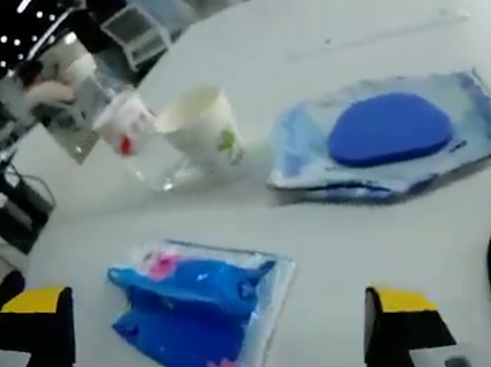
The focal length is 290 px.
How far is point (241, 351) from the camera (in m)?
0.144
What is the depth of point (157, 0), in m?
2.325
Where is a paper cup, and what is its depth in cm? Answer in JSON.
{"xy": [197, 124], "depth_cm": 24.2}
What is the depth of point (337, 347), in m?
0.133
